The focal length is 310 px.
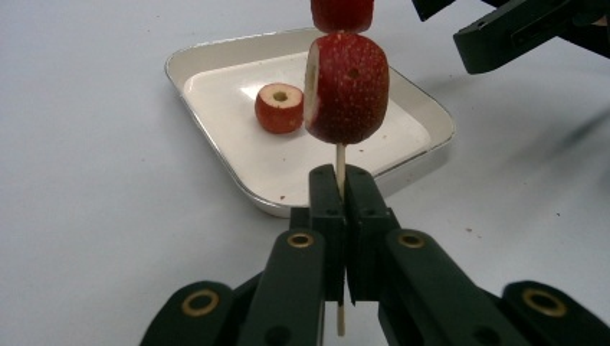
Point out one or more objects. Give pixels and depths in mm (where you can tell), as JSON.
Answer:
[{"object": "slice", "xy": [347, 88], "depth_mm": 78}, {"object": "skewer", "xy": [341, 159]}]

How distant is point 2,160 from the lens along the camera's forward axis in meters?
0.152

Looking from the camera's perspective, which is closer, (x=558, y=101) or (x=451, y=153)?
(x=451, y=153)

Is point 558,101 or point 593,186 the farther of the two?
point 558,101

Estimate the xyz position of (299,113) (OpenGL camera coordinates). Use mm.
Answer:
(-3, 35, -183)

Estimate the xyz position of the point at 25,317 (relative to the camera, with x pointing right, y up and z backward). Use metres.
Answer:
(-0.100, -0.052, -0.111)

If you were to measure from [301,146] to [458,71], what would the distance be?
19.8 centimetres

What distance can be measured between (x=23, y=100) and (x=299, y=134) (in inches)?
6.42

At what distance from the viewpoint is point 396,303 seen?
0.067 meters

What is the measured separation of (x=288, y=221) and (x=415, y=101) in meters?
0.134

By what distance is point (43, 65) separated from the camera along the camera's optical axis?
0.204 meters

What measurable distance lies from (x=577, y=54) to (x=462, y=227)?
1.164ft

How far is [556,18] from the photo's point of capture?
0.428 feet

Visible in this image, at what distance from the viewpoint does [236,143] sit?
18.1cm

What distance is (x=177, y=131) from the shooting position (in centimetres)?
18.3

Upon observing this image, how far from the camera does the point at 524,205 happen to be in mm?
187

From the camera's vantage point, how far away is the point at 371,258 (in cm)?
7.4

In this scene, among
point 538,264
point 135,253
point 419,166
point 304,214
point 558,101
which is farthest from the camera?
point 558,101
